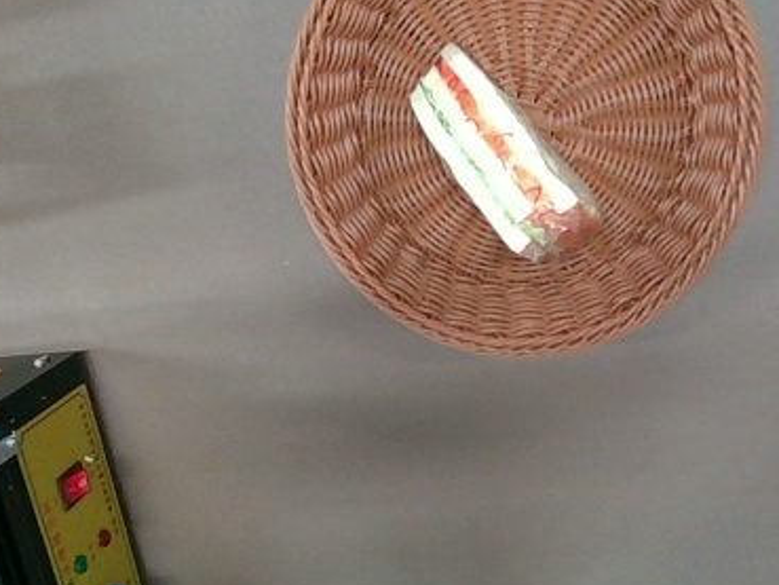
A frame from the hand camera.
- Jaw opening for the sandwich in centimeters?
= 5.4
